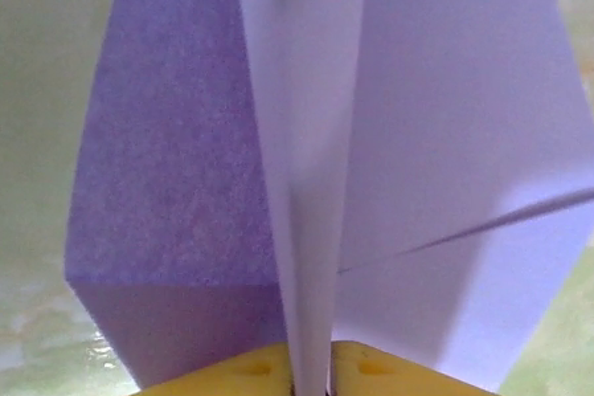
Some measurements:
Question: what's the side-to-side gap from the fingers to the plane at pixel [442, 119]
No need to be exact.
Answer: right by 2 cm

